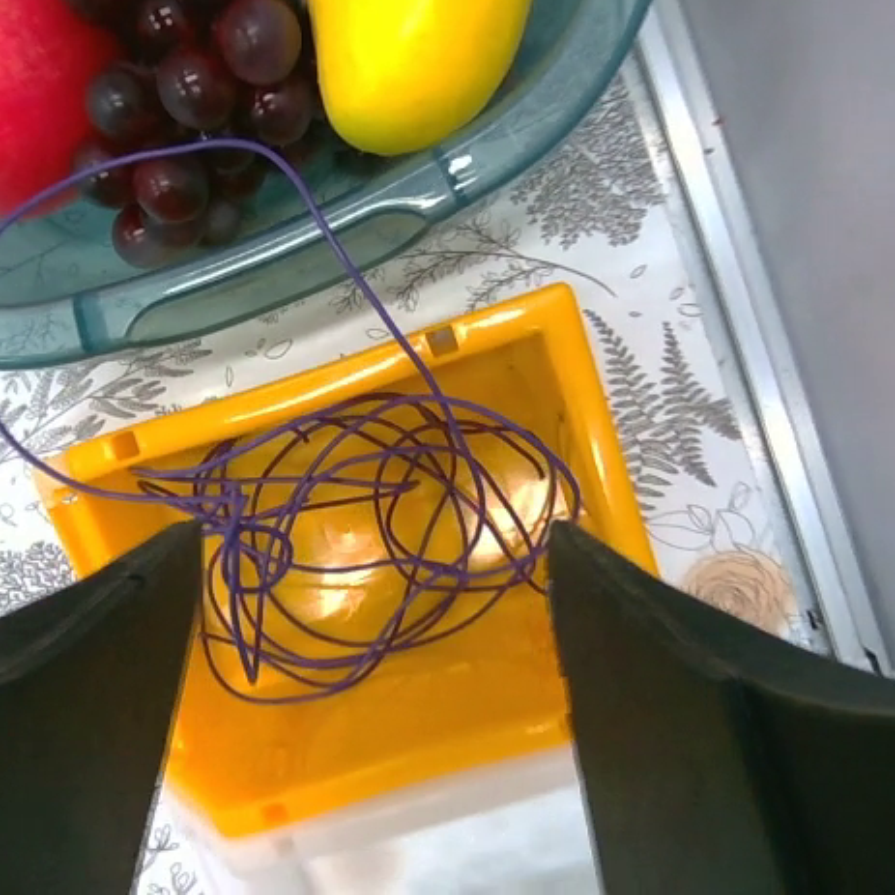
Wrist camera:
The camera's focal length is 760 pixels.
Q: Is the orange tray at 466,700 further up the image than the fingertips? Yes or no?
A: no
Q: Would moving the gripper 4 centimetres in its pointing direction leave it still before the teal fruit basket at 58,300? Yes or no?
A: yes
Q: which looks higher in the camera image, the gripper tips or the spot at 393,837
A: the gripper tips
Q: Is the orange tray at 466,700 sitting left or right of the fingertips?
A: right
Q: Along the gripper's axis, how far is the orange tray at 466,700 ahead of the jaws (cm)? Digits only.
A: 0.7
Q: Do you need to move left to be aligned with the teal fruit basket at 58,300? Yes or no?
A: yes
